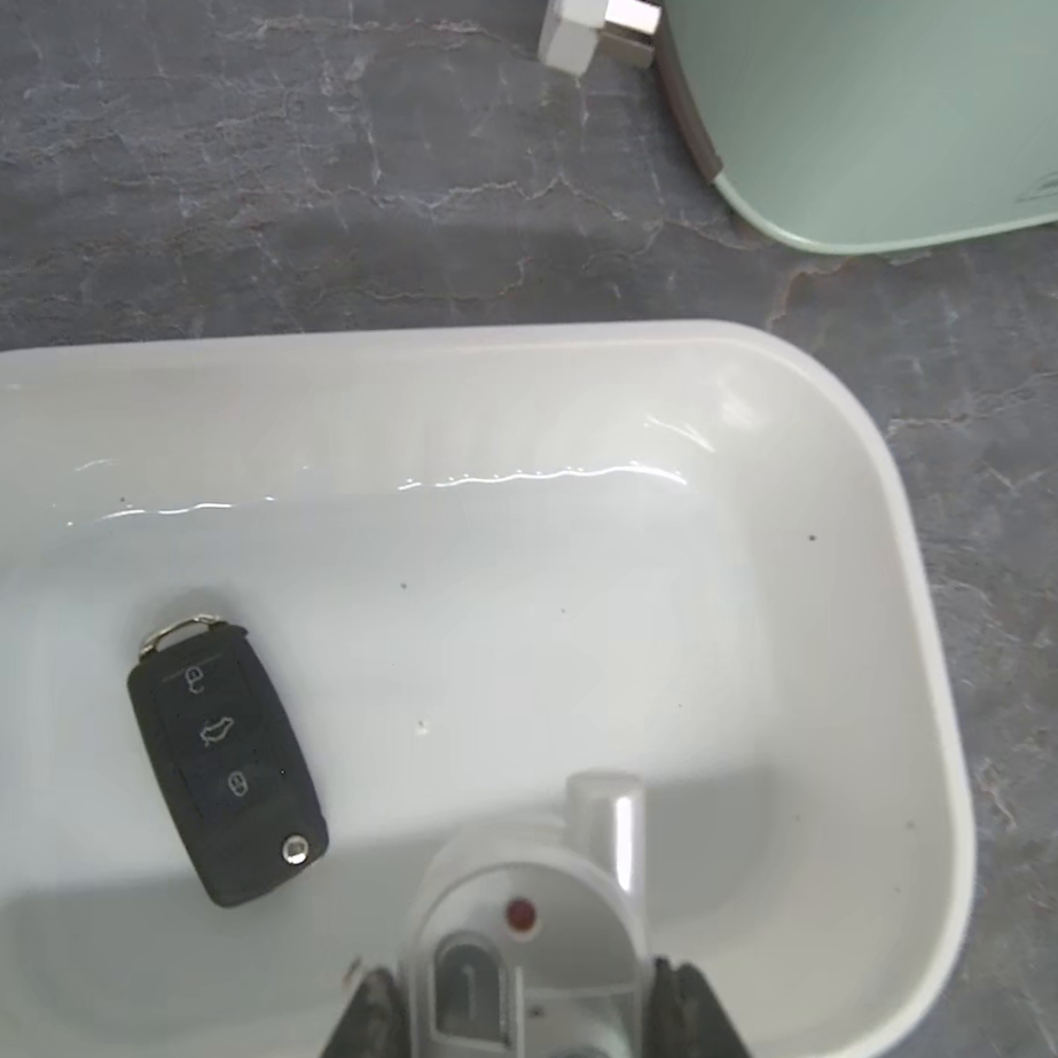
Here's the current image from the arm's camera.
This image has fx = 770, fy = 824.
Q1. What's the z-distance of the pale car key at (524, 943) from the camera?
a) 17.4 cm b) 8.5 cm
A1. b

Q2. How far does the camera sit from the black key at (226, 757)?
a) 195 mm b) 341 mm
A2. a

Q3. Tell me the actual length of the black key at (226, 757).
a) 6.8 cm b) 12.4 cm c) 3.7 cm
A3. a

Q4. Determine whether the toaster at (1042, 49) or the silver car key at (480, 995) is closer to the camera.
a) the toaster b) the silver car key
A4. b

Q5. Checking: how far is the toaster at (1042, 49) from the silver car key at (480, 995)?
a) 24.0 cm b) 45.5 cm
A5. a

